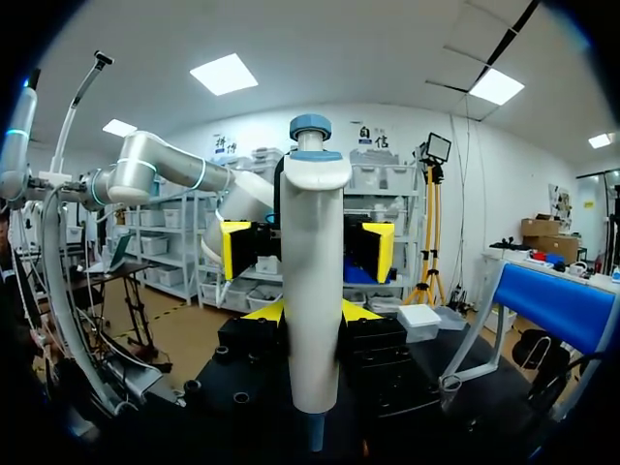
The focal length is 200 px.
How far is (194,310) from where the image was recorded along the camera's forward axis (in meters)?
1.975

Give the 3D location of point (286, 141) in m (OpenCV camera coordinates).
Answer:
(-0.353, -1.071, 2.425)

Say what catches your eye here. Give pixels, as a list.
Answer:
- pipette [313,280]

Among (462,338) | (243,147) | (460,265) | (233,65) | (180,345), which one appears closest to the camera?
(462,338)

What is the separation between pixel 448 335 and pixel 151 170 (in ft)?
3.073

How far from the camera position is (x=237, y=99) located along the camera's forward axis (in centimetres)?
214.8

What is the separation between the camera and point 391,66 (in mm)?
1466

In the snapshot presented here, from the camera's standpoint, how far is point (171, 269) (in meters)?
2.362

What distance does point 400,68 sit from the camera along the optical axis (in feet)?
4.803

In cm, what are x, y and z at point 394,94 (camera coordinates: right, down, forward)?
(97.8, -160.0, 196.3)

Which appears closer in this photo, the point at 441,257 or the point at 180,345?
the point at 180,345

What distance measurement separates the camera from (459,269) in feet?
6.789

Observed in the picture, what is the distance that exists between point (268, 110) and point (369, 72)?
1.465 meters

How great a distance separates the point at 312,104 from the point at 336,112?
1.171ft

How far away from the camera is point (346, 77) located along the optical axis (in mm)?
1761

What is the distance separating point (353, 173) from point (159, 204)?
122.31 inches

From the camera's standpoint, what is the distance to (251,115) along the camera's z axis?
2.502 meters
